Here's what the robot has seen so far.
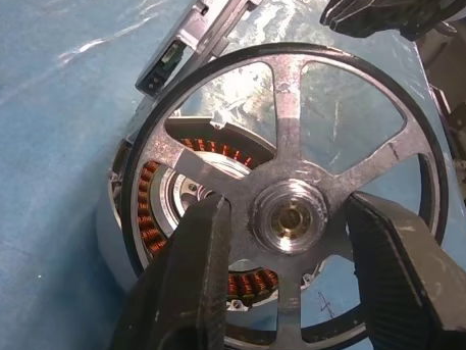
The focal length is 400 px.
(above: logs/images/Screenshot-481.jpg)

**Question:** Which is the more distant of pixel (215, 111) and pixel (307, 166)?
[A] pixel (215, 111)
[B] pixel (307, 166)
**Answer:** [A] pixel (215, 111)

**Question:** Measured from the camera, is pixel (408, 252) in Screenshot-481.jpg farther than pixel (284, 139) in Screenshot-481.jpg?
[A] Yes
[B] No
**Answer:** [B] No

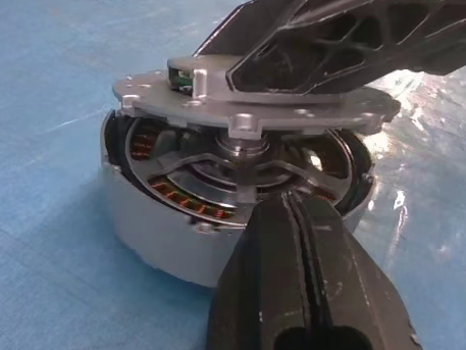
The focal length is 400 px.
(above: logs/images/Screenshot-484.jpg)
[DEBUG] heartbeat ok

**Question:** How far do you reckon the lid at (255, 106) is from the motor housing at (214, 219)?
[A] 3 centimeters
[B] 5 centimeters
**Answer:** [A] 3 centimeters

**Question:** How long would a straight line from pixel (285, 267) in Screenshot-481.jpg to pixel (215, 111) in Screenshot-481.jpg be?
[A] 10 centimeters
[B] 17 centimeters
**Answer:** [B] 17 centimeters

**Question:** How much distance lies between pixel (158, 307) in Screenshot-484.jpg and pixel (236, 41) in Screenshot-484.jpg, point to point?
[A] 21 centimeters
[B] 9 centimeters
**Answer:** [B] 9 centimeters

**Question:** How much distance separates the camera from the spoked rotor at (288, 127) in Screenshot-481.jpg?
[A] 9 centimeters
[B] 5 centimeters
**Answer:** [A] 9 centimeters

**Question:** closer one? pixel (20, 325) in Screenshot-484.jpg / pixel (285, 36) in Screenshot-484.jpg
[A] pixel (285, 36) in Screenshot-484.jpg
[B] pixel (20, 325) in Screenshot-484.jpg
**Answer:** [A] pixel (285, 36) in Screenshot-484.jpg

